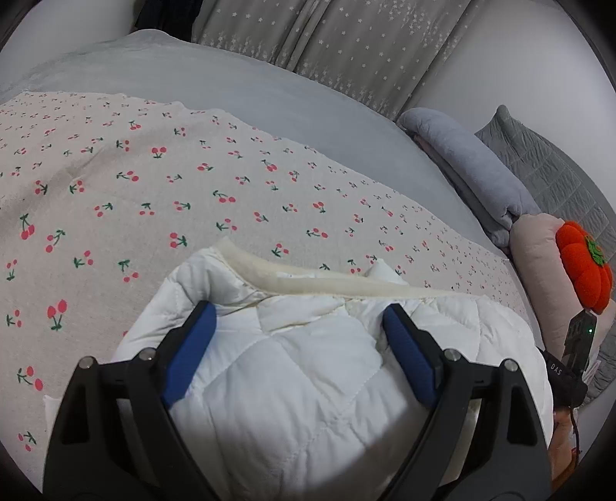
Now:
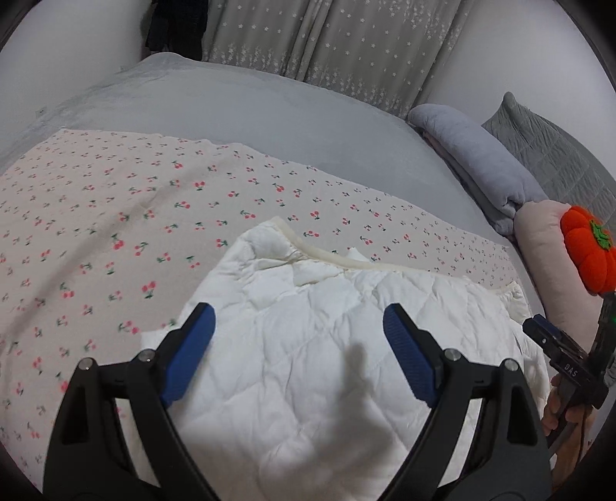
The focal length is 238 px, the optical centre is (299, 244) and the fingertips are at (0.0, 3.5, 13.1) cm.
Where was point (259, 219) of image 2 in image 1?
[239, 205]
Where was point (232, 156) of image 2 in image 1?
[209, 122]
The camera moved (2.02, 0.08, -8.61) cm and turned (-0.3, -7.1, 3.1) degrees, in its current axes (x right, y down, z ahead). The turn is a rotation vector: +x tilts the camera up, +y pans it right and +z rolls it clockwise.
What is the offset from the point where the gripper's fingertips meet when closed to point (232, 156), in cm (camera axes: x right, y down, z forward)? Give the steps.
In image 1: (209, 122)
Lens distortion: too large to triangulate
Depth: about 30.0 cm
Right of the camera: about -9.1 cm
Down from the camera: about -12.0 cm
From the fingertips = (right, down, depth) - fingertips = (-9.1, -12.0, 30.0) - (0.0, 3.5, 13.1) = (-9.1, -15.5, 16.9) cm
Between the fingers? no
